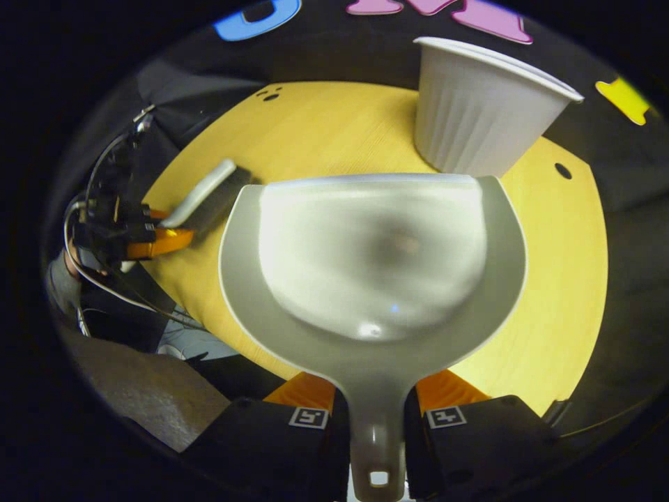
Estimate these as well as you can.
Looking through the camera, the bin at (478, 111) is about 167 mm away.
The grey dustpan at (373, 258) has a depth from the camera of 161 mm.
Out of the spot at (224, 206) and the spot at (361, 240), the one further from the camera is the spot at (224, 206).
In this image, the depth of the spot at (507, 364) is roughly 196 mm.
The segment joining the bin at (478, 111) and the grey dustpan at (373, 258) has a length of 228 mm.
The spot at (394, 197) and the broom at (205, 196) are 259 mm apart.
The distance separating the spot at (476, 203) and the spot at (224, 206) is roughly 308 mm.
